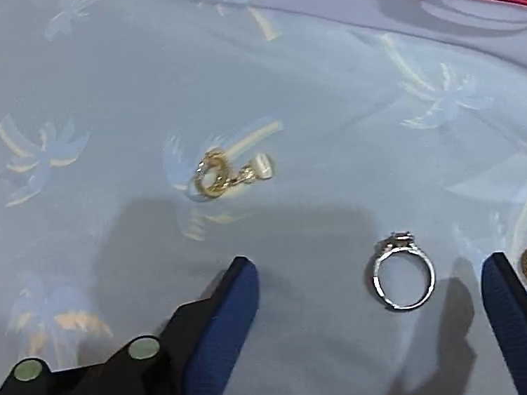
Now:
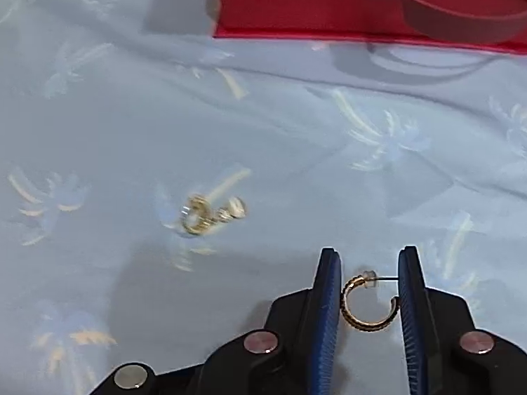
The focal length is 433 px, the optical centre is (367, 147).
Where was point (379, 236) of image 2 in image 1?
[435, 206]
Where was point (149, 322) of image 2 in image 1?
[150, 304]
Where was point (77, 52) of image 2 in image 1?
out of view
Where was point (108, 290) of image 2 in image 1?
[102, 263]
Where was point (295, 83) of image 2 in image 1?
[335, 26]
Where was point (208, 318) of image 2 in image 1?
hidden
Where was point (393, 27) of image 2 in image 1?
out of view
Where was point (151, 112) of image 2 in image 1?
[165, 54]
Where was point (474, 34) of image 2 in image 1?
out of view
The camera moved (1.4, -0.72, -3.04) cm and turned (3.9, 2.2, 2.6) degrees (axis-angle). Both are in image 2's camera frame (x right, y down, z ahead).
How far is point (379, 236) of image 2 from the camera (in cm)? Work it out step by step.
Same point in image 1: (435, 206)
Lens distortion: small
With the camera's turn undone = (435, 206) rotated by (-3.9, -2.2, -2.6) degrees = (422, 233)
Parallax in x = 422 - 379 = 43 px
Pixels from centre = 422 - 367 = 55 px
Depth = (focal length × move right - pixels from centre × move ahead) / parallax = (433 × 1.4 - 55 × (-3.04)) / 43 = (606.2 - (-167.2)) / 43 = 773.4 / 43 = 18.0 cm
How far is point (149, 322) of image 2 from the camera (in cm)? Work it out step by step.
Same point in image 1: (150, 304)
Lens distortion: too large to triangulate
Depth by eye ≈ 13.8 cm
